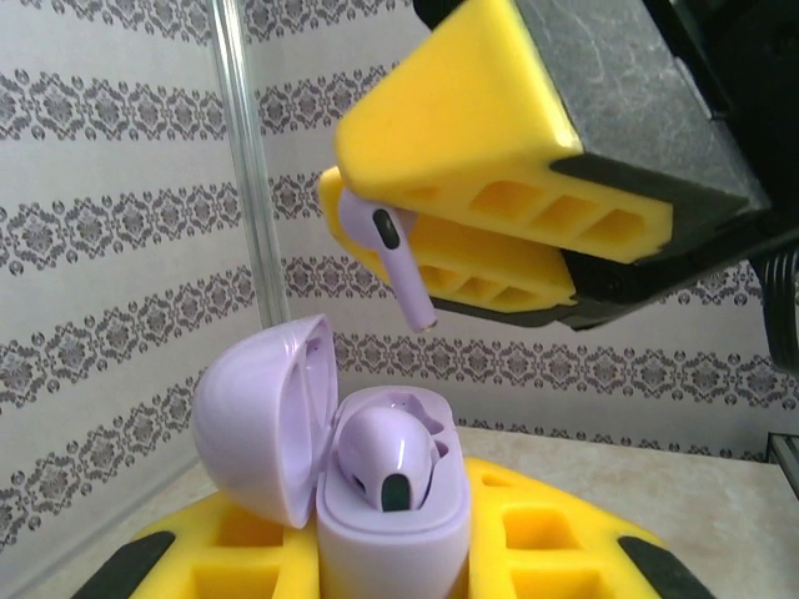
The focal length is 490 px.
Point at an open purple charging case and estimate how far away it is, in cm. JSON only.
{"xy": [397, 537], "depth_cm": 5.7}
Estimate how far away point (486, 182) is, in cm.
7.9
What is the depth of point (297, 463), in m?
0.07
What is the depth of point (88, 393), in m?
0.58
